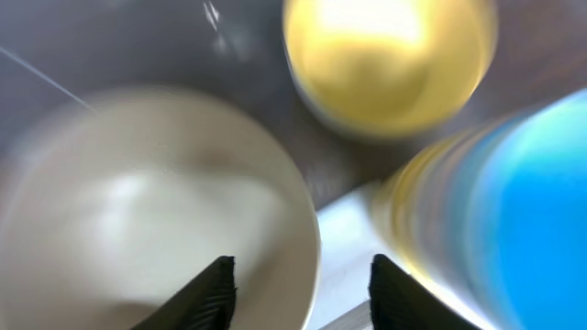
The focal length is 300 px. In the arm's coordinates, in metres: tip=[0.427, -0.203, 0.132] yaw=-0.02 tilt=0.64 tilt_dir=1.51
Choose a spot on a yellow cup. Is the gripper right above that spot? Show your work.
Yellow cup: at (390, 56)
Spot straight below the gripper: (287, 241)
Gap right in the picture ≈ 0.077 m
Gap up in the picture ≈ 0.142 m
Picture right, in the arm's axes = (cos(yaw), sin(yaw)) = (cos(-0.02), sin(-0.02)) = (1.000, -0.020)
Picture up, in the arm's axes = (-sin(yaw), cos(yaw)) = (0.020, 1.000)
Move = gap right × picture right + gap up × picture up = 0.077 × (1.000, -0.020) + 0.142 × (0.020, 1.000) = (0.080, 0.140) m
New position = tip + move = (0.427, -0.203) + (0.080, 0.140) = (0.507, -0.063) m
Distance to move = √(0.080² + 0.140²) = 0.161 m
Lined up (within 0.02 m)? 0.161 ≥ 0.02, so no
